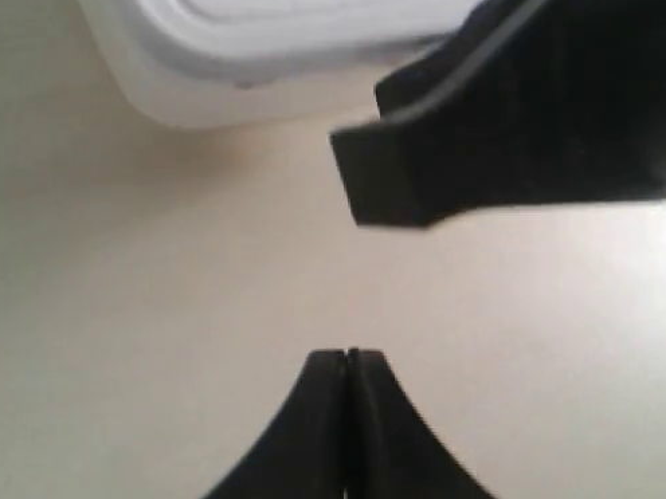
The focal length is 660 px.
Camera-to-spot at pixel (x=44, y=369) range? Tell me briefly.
7.9 in.
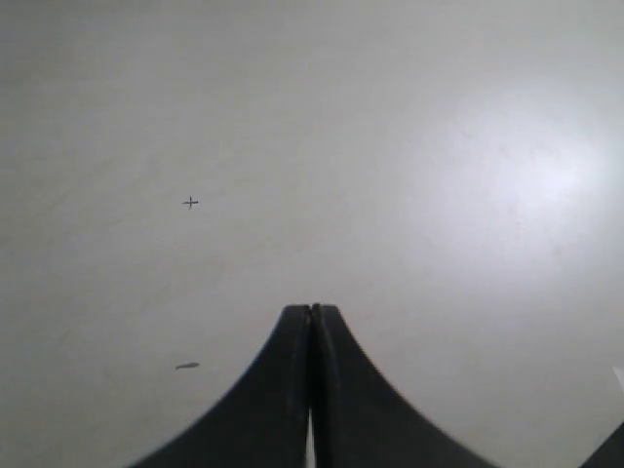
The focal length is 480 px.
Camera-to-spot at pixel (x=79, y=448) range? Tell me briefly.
10.4 in.
